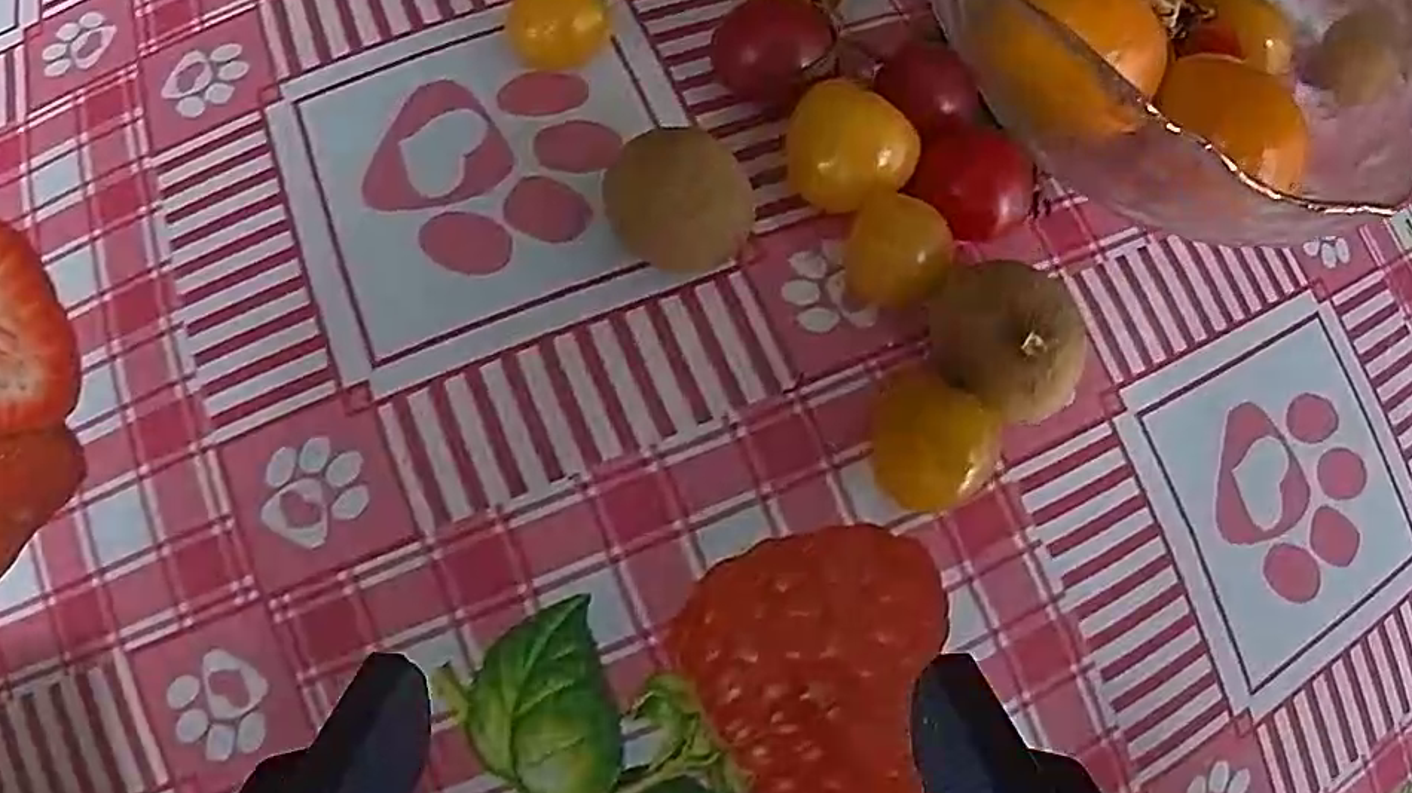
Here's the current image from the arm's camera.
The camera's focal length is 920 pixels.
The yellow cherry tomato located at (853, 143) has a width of two centimetres.
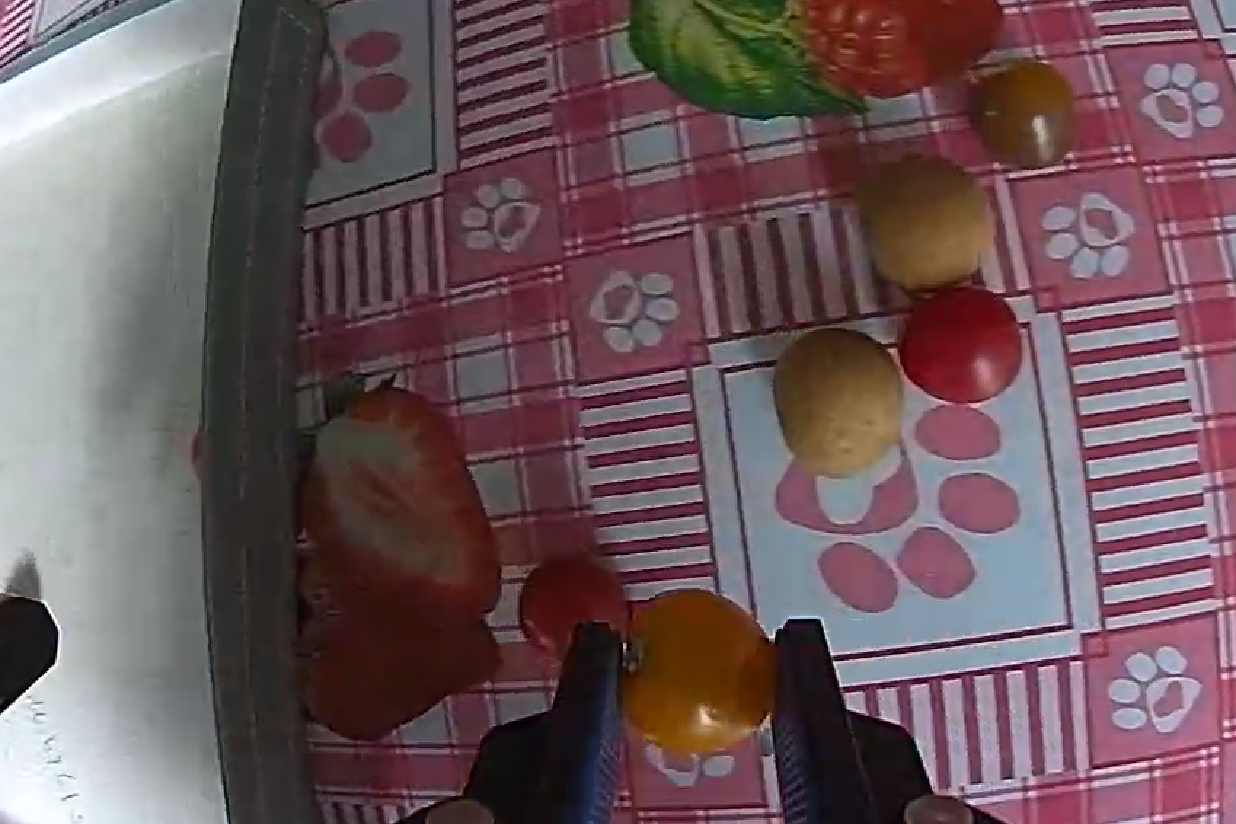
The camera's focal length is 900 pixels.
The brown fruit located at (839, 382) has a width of two centimetres.
